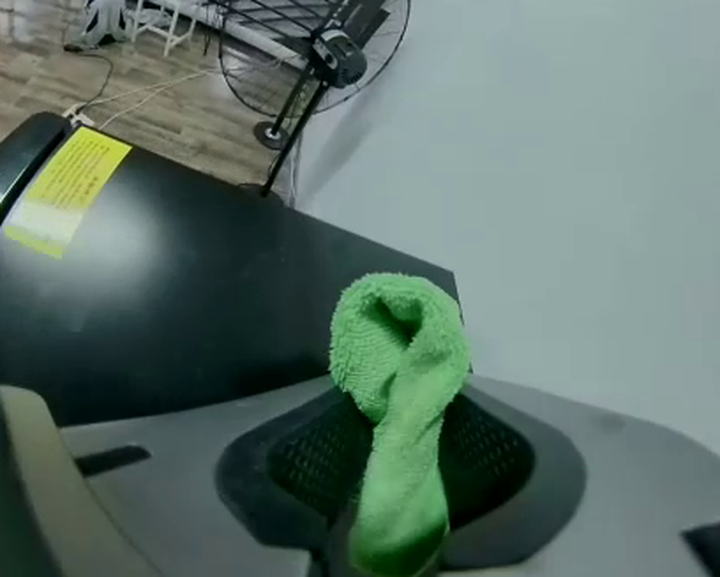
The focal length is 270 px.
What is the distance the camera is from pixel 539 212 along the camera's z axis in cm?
40.9

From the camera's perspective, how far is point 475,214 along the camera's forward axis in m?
0.531

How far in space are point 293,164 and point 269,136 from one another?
31.7cm

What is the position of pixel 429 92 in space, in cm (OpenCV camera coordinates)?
(21.4, -64.5, 71.2)

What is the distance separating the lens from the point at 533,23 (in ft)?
1.273

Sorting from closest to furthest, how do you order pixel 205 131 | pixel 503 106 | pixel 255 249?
1. pixel 255 249
2. pixel 503 106
3. pixel 205 131

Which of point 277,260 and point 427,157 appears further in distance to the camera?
point 427,157

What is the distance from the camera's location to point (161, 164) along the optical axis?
15.0cm

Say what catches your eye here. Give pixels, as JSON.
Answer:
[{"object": "cloth", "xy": [397, 403]}]

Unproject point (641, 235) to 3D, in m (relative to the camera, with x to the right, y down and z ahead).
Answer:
(0.417, -0.064, 0.260)

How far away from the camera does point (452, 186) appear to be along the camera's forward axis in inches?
23.35

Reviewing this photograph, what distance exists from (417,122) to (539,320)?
2.308 ft

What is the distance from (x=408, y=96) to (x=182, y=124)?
1532mm

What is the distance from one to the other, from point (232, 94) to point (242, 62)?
55.5 cm

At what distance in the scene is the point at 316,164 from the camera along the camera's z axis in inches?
55.96

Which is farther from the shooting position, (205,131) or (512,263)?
(205,131)

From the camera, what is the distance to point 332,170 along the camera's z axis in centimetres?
122.1

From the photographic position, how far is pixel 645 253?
0.842 feet
